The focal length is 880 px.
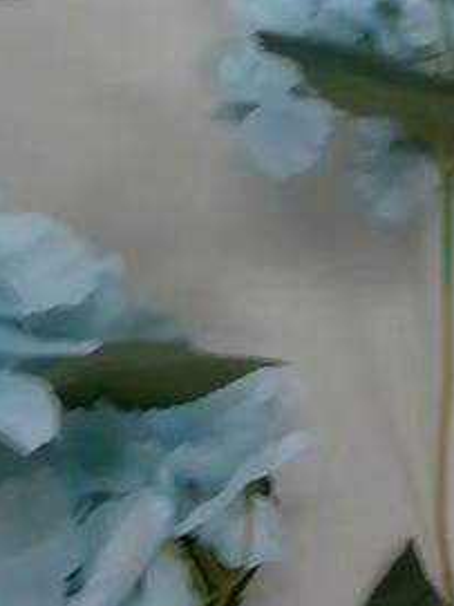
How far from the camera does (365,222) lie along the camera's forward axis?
397 millimetres

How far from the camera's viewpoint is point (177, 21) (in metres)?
0.373

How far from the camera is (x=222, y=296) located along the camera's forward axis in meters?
0.360

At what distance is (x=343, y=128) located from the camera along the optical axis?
40.1cm

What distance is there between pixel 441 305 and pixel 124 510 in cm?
20.6

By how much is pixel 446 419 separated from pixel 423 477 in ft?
0.097

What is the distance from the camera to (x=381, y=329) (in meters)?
0.390

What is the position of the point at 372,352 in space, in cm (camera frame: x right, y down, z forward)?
(6.4, 2.2, 38.6)

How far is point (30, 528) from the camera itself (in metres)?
0.264

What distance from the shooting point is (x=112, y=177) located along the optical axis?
1.142 ft

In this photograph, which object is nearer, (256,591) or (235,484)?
(235,484)

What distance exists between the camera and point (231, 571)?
289mm

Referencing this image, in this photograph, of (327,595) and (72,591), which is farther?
(327,595)

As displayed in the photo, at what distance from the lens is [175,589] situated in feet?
0.872

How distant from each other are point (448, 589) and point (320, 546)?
0.068m

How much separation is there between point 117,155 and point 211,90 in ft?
0.177

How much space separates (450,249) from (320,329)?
0.272 ft

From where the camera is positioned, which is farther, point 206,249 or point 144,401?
point 206,249

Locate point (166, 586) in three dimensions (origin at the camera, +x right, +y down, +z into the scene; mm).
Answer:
(-18, 85, 265)

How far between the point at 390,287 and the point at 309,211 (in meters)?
0.051

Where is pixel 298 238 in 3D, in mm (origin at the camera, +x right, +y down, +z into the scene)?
(31, -28, 380)
